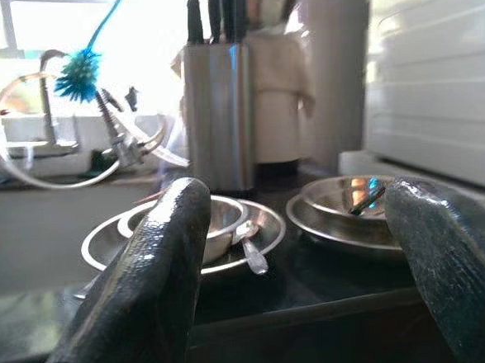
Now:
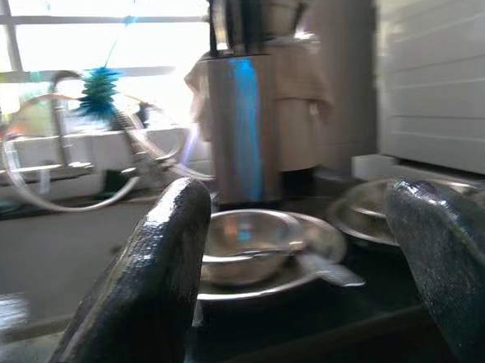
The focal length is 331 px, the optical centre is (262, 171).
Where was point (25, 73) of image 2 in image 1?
[19, 51]
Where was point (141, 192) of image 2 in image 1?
[125, 175]
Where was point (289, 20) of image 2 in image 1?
[278, 11]
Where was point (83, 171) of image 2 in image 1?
[68, 150]
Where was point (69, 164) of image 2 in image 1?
[57, 142]
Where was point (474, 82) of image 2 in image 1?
[452, 84]
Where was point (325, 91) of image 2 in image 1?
[310, 85]
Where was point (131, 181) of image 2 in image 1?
[115, 163]
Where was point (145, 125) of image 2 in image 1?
[134, 109]
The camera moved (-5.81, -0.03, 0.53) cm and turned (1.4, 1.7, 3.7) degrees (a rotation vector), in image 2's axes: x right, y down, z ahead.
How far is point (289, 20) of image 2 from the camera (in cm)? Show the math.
Same point in image 1: (278, 11)
Lens distortion: small
Without the rotation = (278, 11) rotated by (-1.4, -1.7, -3.7) degrees = (258, 21)
Disparity in x = 258 - 289 = -31 px
Pixels from centre = 258 - 262 = -4 px
Depth = (focal length × move right - pixels from centre × move ahead) / disparity = (331 × (-5.81) - (-4) × 0.53) / (-31) = (-1923.11 - (-2.12)) / (-31) = -1920.99 / (-31) = 62.0 cm
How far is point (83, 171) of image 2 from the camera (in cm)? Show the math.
Same point in image 1: (68, 150)
Lens distortion: small
Without the rotation = (68, 150) rotated by (-1.4, -1.7, -3.7) degrees = (54, 171)
Disparity in x = 54 - 83 = -29 px
Pixels from centre = 54 - 262 = -208 px
Depth = (focal length × move right - pixels from centre × move ahead) / disparity = (331 × (-5.81) - (-208) × 0.53) / (-29) = (-1923.11 - (-110.24)) / (-29) = -1812.87 / (-29) = 62.5 cm
